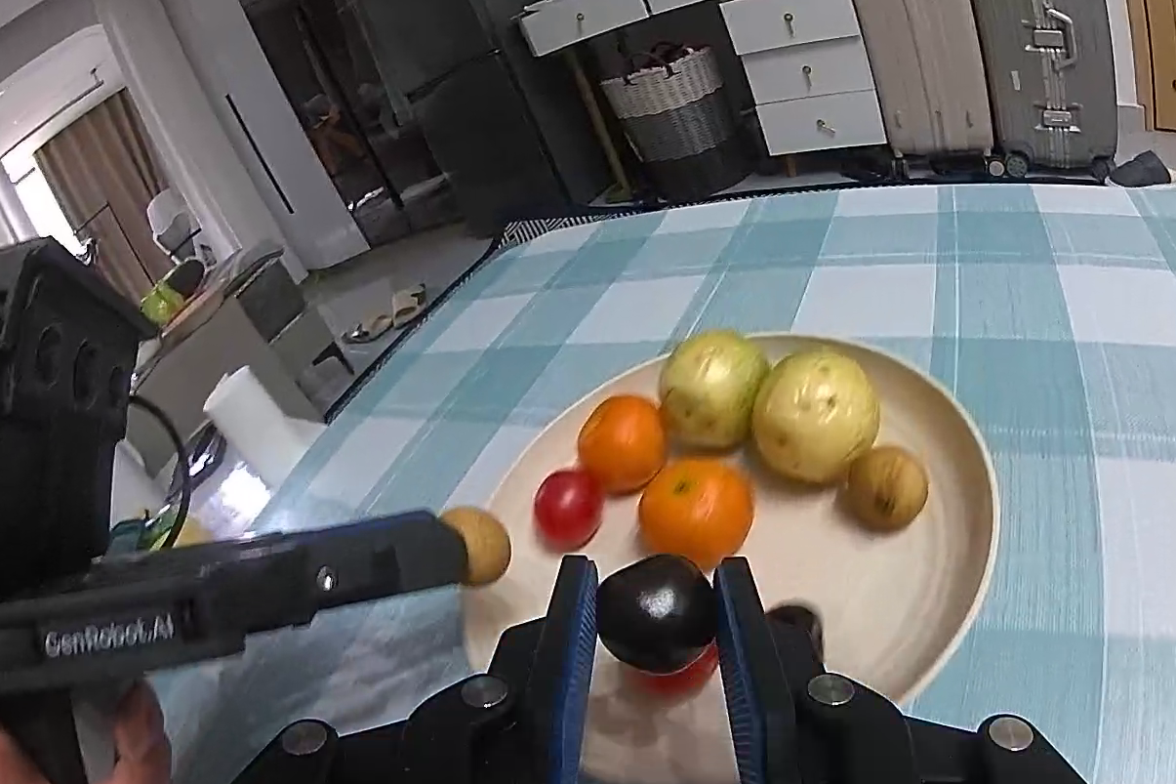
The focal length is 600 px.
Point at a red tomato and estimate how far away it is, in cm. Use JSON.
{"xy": [567, 507], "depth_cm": 25.9}
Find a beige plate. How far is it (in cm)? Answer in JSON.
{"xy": [898, 599], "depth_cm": 19.9}
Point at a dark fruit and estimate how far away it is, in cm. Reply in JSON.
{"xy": [654, 603], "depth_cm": 12.5}
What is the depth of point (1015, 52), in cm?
116.1
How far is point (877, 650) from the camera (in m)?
0.190
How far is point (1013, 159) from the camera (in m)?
1.393
